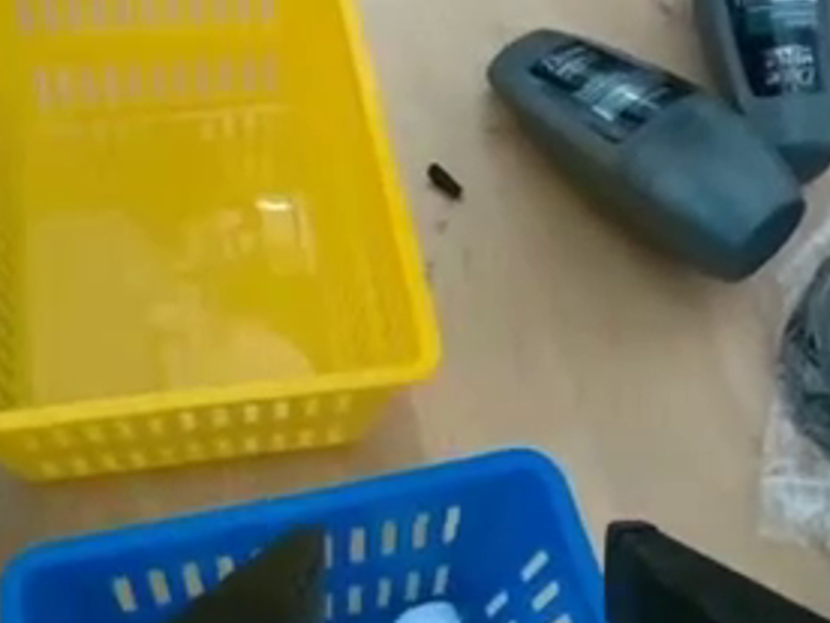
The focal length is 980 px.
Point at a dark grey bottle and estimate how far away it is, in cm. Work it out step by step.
Position in the image: (642, 136)
Opposite edges: (600, 200), (691, 84)
Apparent size = sqrt((691 - 600)^2 + (200 - 84)^2) = 147 px
Physical size: about 4.1 cm
Depth = focal length * physical size / apparent size = 980 * 4.1 / 147 = 27.3 cm
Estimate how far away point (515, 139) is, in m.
0.324
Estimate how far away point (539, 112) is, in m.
0.304
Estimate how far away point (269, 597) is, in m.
0.085
